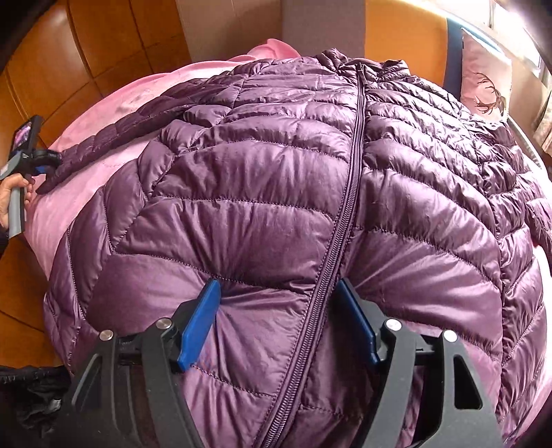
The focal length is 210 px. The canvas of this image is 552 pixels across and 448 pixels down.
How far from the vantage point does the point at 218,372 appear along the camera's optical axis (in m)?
0.087

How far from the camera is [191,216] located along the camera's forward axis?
0.130m

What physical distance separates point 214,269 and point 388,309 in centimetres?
10.1

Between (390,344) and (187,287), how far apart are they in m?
0.105

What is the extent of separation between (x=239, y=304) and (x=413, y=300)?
0.095 metres

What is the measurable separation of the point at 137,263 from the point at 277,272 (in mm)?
89

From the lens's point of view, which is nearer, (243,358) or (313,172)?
(243,358)

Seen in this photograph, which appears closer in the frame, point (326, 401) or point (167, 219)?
point (326, 401)

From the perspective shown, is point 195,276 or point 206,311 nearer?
point 206,311

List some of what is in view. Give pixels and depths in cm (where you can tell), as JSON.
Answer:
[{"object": "zipper", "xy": [344, 207], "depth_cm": 12.8}, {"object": "pink bedspread", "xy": [86, 193]}, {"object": "purple quilted puffer jacket", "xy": [276, 193], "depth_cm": 13.1}]

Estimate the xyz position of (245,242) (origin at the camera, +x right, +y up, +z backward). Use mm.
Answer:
(-16, -5, -121)

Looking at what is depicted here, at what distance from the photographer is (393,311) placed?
96 mm

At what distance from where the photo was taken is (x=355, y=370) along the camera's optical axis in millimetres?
83

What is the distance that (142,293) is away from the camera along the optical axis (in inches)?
4.09

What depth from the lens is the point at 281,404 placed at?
0.254ft

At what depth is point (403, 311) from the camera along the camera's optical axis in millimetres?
94

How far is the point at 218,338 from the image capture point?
9.7cm

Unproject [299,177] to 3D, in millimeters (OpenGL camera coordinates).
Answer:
(16, 36, -133)
